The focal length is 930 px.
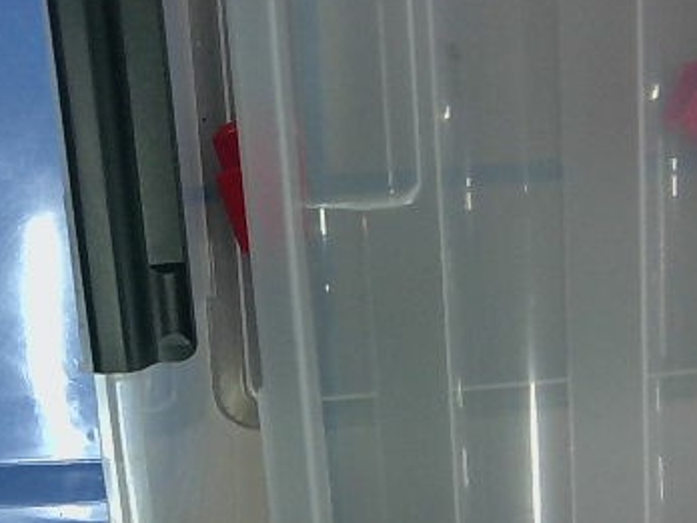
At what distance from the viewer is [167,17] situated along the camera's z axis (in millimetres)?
282

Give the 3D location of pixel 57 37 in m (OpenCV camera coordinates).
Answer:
(-0.083, -0.064, 0.262)

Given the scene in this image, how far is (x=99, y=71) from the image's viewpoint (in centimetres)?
26.5

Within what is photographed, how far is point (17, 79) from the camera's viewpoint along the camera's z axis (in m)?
0.428

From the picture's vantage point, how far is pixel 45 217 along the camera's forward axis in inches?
17.24

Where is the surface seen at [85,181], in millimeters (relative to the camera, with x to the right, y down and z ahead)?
(-77, -24, 268)

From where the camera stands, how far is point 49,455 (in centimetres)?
45.3

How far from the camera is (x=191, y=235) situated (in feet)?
0.962

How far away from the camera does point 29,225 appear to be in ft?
1.435

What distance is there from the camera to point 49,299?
1.452 ft

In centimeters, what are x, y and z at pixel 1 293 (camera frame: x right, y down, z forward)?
(-17.0, 1.5, 44.0)

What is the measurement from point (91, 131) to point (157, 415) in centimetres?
10.1

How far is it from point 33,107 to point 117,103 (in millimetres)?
183

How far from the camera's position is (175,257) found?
281 millimetres

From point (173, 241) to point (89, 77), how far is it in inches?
2.11
